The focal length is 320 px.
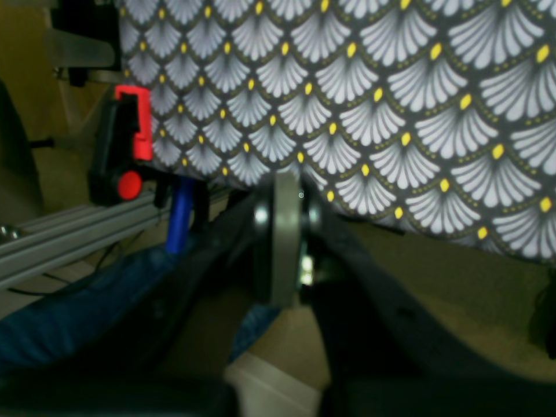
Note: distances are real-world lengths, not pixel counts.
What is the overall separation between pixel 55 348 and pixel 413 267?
0.932 meters

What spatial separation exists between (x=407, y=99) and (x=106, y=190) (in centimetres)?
21.0

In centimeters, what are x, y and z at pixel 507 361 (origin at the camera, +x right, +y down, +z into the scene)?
(67.3, 45.0, 90.7)

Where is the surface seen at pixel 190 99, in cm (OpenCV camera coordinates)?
(-6.1, -7.7, 22.1)

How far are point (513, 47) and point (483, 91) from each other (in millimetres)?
19

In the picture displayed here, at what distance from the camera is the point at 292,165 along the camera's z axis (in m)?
0.197

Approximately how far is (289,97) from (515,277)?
95.4 centimetres

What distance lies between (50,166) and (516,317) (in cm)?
206.5

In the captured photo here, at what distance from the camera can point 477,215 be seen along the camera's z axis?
0.501 feet

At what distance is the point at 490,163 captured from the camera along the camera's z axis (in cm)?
14.4

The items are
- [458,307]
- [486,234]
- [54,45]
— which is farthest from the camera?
[458,307]

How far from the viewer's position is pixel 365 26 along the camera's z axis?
0.503ft

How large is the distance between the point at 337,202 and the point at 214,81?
0.113 m

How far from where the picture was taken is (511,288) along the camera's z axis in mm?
855

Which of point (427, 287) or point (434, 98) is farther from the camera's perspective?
point (427, 287)

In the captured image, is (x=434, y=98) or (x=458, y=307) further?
(x=458, y=307)

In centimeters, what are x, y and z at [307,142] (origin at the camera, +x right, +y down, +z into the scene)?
(1.7, -3.9, 18.7)

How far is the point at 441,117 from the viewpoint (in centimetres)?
14.9

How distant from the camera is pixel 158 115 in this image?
243 mm

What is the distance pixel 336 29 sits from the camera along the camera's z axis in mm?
160

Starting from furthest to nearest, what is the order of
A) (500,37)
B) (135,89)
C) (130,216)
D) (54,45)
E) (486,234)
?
(54,45)
(130,216)
(135,89)
(486,234)
(500,37)

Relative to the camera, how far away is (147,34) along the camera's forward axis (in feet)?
0.736
